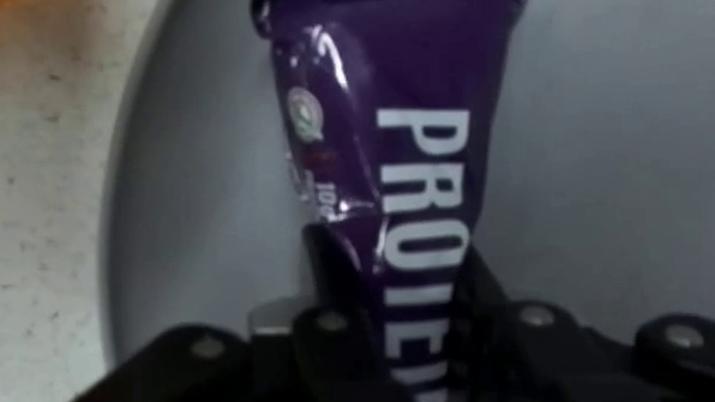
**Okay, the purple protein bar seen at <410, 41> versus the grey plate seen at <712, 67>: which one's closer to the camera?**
the purple protein bar

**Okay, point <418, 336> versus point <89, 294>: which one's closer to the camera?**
point <418, 336>

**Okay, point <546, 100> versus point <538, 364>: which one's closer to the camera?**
point <538, 364>

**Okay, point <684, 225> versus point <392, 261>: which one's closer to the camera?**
point <392, 261>

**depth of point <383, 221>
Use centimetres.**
~14.4 centimeters

